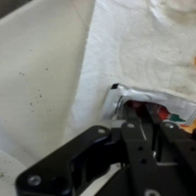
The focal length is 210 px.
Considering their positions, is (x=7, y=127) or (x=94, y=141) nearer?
(x=94, y=141)

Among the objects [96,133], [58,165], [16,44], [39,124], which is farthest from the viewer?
[39,124]

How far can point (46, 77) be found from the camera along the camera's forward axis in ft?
0.523

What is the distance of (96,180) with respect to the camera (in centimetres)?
22.8

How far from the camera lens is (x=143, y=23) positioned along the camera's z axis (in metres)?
0.130

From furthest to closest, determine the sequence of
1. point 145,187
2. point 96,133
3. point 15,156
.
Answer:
point 15,156 → point 96,133 → point 145,187

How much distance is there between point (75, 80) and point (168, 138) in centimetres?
8.0

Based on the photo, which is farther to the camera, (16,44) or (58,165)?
(16,44)

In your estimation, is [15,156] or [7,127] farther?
[15,156]

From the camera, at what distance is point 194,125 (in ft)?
0.586

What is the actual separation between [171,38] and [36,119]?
0.421ft

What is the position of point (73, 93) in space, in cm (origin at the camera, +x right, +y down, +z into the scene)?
(-2.0, -0.4, 16.7)

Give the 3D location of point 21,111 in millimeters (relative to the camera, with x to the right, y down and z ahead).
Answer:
(-67, 12, 182)

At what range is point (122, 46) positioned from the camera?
0.459ft

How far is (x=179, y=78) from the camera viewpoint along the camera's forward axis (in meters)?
0.153

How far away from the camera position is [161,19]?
12.8 cm

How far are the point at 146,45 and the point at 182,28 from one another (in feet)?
0.080

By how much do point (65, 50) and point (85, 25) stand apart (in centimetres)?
2.3

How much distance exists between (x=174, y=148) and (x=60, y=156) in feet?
0.188

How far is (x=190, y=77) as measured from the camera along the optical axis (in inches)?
5.96

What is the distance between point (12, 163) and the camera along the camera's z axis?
0.223 meters

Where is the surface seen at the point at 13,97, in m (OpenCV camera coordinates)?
(-0.070, 0.000, 0.173)
